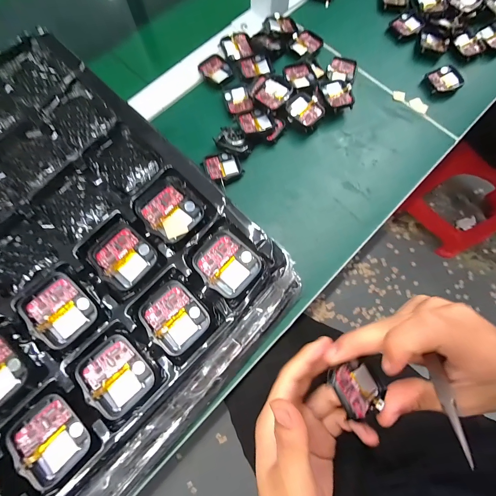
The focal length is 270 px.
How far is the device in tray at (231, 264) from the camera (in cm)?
19.0
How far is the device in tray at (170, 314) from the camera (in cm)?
18.2
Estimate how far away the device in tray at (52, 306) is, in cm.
17.6
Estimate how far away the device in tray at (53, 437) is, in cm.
16.1
